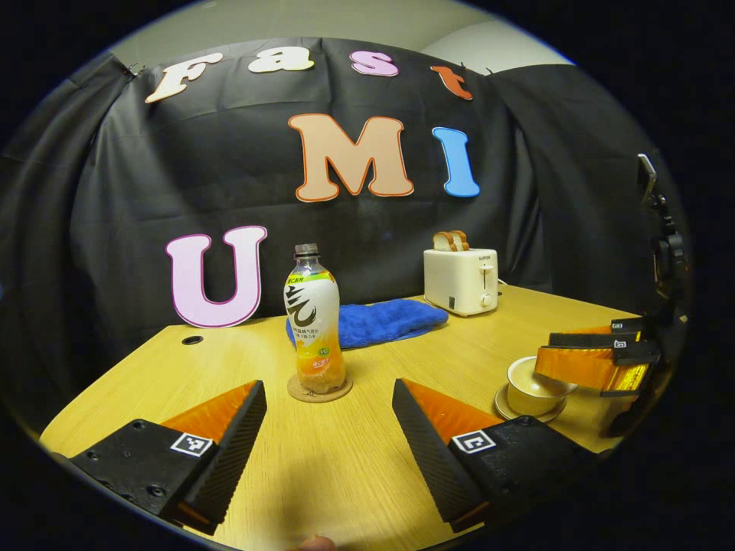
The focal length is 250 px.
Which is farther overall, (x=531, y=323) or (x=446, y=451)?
(x=531, y=323)

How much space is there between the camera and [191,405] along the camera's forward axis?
7.82 inches

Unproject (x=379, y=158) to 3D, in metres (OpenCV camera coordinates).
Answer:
(0.046, -0.375, 0.624)

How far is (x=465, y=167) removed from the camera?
0.729 metres

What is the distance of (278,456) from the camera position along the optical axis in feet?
0.482

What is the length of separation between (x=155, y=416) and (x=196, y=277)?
430 mm

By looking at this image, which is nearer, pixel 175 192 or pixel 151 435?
pixel 151 435

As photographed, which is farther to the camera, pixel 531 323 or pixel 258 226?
pixel 258 226

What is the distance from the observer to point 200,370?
0.294 metres

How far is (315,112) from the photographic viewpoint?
1.753ft

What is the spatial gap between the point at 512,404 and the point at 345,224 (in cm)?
58.2

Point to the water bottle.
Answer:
[315, 322]

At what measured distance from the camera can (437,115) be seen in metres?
0.664

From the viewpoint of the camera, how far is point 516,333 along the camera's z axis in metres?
0.391

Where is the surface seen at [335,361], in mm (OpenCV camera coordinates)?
(-34, 111, 260)

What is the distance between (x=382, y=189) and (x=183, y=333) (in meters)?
0.679

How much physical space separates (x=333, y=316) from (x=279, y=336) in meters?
0.264

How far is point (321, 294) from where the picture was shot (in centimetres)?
23.7
